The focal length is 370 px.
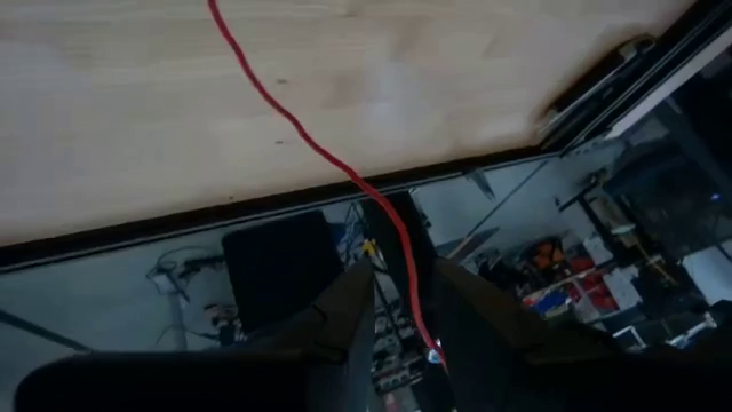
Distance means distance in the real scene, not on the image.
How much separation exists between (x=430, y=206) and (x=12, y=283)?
2.416m

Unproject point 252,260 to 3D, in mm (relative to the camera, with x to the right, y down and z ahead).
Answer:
(-634, 284, 2014)

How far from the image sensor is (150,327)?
2816 mm

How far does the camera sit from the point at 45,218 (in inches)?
12.25

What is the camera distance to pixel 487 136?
47.8cm

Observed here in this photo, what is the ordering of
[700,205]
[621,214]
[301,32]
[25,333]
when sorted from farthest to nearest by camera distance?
[621,214]
[700,205]
[25,333]
[301,32]

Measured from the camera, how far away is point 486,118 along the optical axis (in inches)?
17.19

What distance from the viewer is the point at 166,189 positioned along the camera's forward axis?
33.6 centimetres

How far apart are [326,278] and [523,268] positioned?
3765 millimetres

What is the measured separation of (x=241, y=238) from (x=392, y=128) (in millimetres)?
1851

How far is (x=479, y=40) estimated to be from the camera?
315mm

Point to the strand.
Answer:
[400,228]

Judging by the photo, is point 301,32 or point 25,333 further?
point 25,333

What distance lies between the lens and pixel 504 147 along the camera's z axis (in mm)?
523

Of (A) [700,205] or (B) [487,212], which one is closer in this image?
(A) [700,205]

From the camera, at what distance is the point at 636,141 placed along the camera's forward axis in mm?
2712

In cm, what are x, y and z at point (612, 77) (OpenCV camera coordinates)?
(28.3, -15.2, 42.8)

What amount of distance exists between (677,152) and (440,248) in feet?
7.060
